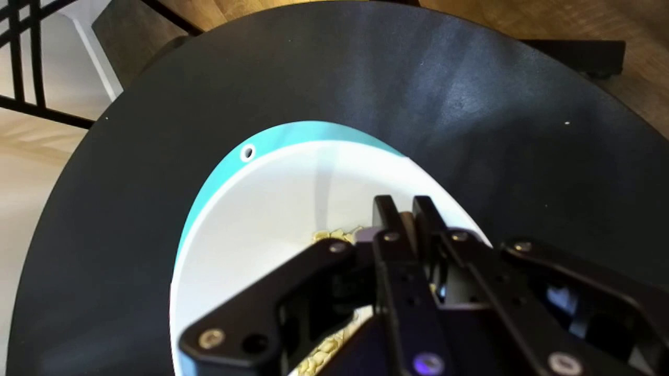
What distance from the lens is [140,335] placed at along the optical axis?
22.72 inches

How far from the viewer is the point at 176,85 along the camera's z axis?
59.2 cm

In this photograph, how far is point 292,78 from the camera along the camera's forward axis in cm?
50.6

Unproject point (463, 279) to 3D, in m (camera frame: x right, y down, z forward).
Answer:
(0.035, 0.026, 0.107)

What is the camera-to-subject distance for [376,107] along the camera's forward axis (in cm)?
45.5

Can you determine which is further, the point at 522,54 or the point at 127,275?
the point at 127,275

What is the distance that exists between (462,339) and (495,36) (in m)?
0.399

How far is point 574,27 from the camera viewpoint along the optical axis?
1.060 metres

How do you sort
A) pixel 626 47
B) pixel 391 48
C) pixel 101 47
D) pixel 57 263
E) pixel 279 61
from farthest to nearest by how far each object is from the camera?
pixel 101 47, pixel 626 47, pixel 57 263, pixel 279 61, pixel 391 48

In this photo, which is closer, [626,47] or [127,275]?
[127,275]

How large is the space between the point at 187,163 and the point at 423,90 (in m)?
0.355

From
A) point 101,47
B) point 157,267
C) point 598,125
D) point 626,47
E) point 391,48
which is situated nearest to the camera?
point 598,125

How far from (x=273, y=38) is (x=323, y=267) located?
1.574 feet

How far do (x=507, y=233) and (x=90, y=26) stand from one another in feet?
7.868

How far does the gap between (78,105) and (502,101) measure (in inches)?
66.29

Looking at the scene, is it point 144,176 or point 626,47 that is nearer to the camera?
point 144,176

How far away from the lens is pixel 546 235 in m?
0.368

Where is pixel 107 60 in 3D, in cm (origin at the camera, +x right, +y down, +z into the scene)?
(-114.1, -63.6, 190.6)

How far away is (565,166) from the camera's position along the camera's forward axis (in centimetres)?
36.7

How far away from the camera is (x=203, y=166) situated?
1.827 feet

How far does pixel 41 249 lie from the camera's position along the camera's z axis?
699 mm

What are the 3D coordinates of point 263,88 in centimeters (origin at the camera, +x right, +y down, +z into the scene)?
(-10.0, -13.7, 52.5)

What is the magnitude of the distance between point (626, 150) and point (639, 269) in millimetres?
106
